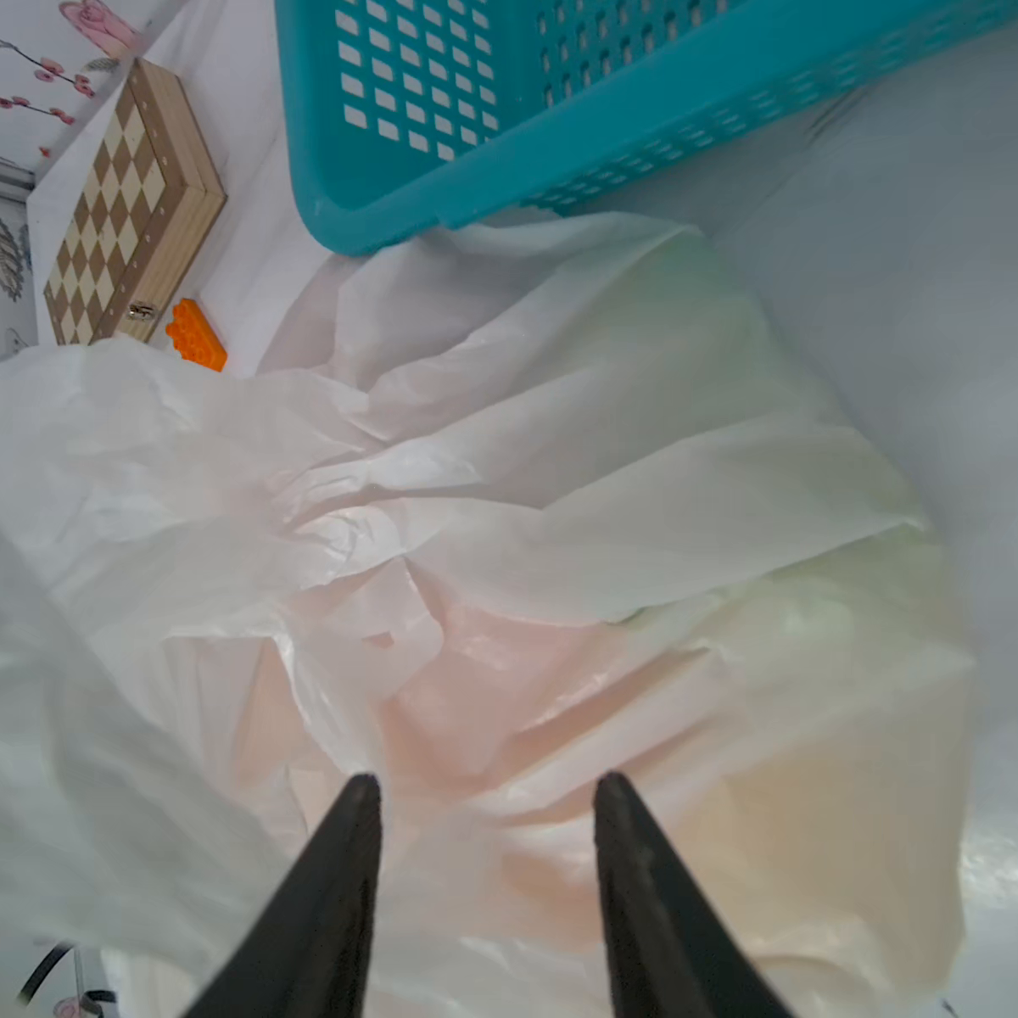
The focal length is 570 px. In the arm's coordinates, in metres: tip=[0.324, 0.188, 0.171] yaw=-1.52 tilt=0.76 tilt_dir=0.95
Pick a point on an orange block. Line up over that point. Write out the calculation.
Orange block: at (198, 333)
Spot straight below the gripper: (717, 612)
Error right in the picture ≈ -0.359 m
Error up in the picture ≈ 0.145 m
Picture right, in the arm's axes = (cos(yaw), sin(yaw)) = (cos(-1.52), sin(-1.52)) = (0.051, -0.999)
Picture up, in the arm's axes = (-sin(yaw), cos(yaw)) = (0.999, 0.051)
Move = error right × picture right + error up × picture up = -0.359 × (0.051, -0.999) + 0.145 × (0.999, 0.051) = (0.127, 0.366) m
Target = tip + move = (0.324, 0.188) + (0.127, 0.366) = (0.451, 0.554) m
Length of the move = √(0.127² + 0.366²) = 0.387 m
Lined up already (within 0.02 m)? 0.387 ≥ 0.02, so no
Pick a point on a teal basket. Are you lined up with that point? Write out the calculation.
Teal basket: at (459, 108)
Spot straight below the gripper: (717, 612)
Error right in the picture ≈ -0.091 m
Error up in the picture ≈ 0.192 m
Picture right, in the arm's axes = (cos(yaw), sin(yaw)) = (cos(-1.52), sin(-1.52)) = (0.051, -0.999)
Picture up, in the arm's axes = (-sin(yaw), cos(yaw)) = (0.999, 0.051)
Move = error right × picture right + error up × picture up = -0.091 × (0.051, -0.999) + 0.192 × (0.999, 0.051) = (0.187, 0.101) m
Target = tip + move = (0.324, 0.188) + (0.187, 0.101) = (0.511, 0.289) m
Length of the move = √(0.187² + 0.101²) = 0.213 m
Lined up (within 0.02 m)? 0.213 ≥ 0.02, so no
